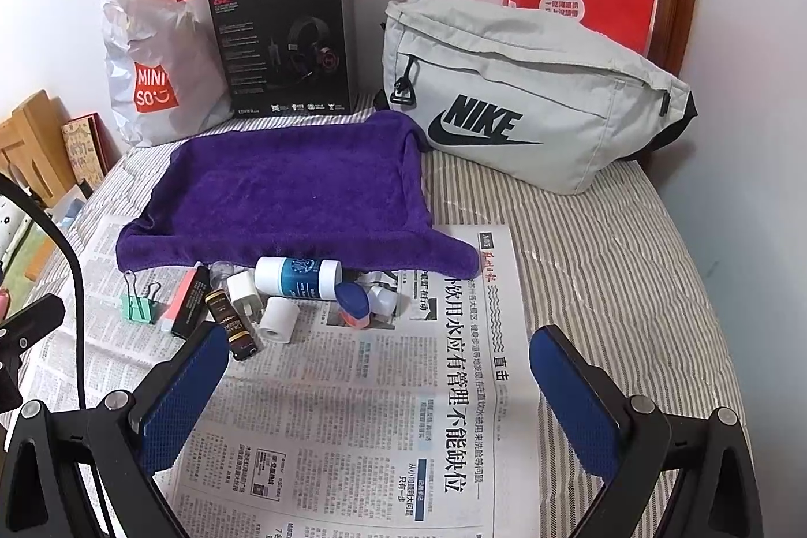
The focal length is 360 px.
1. Does hugging the left side of the frame give more or less clearance from the white roll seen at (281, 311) than hugging the right side? Format: JSON
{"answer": "less"}
2. Where would you grab the white roll, its right or left side, to pull it out toward the nearest side edge of the image? Format: JSON
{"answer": "left"}
